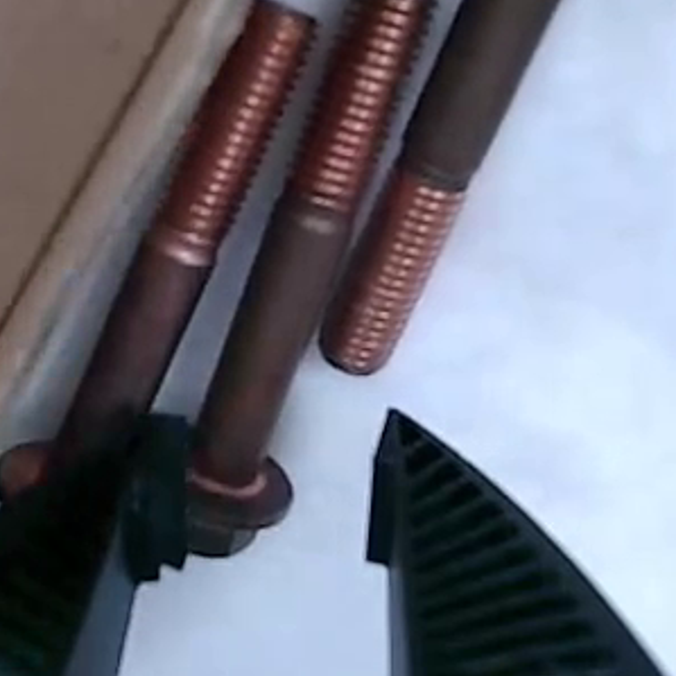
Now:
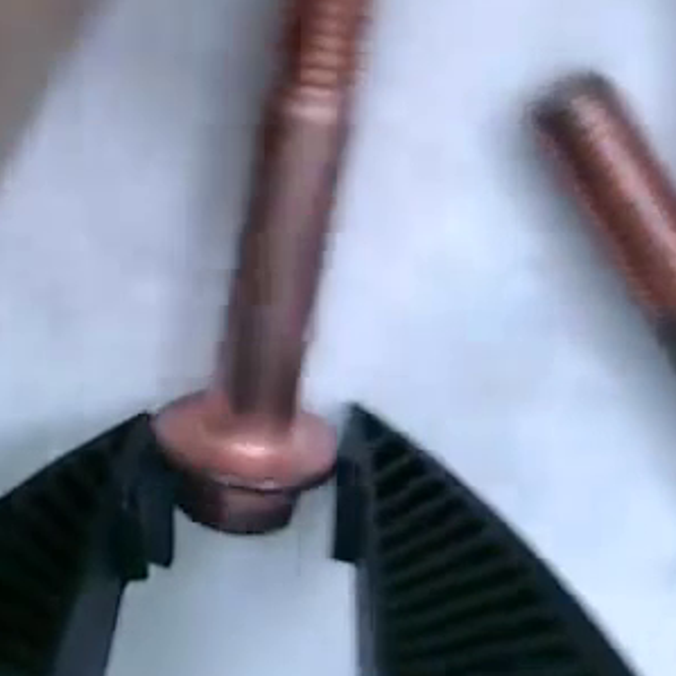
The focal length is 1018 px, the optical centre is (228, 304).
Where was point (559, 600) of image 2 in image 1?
on the gripper
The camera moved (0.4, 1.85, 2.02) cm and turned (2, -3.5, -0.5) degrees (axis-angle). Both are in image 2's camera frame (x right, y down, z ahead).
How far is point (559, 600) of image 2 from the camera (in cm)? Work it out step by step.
In image 1: it moves with the camera, so can't triangulate
Depth by eye ≈ 9.6 cm
